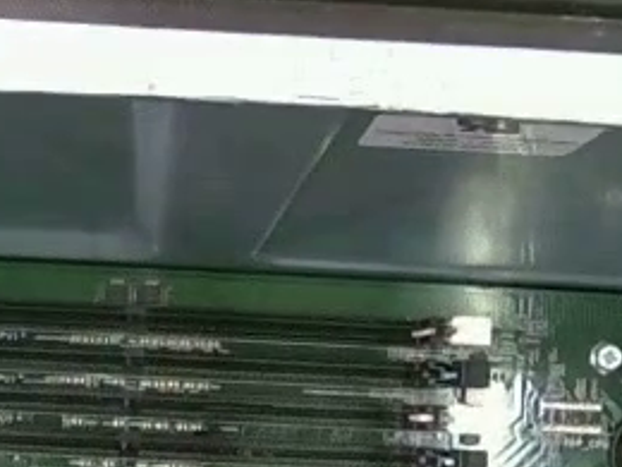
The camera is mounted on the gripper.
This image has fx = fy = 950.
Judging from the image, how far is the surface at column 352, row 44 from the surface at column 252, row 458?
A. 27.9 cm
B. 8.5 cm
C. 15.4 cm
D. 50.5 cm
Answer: C. 15.4 cm
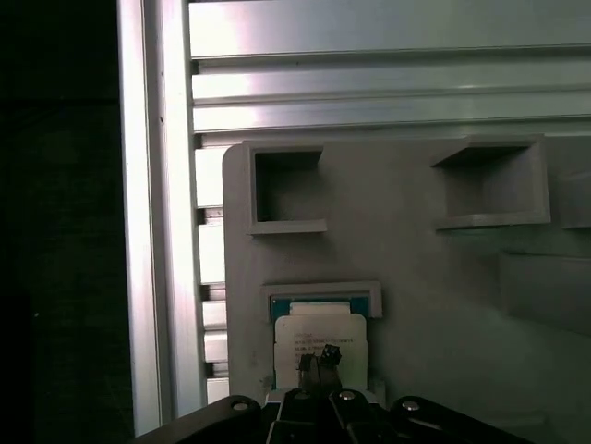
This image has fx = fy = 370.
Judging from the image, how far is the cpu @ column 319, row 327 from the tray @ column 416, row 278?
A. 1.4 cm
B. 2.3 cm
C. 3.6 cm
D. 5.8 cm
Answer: D. 5.8 cm
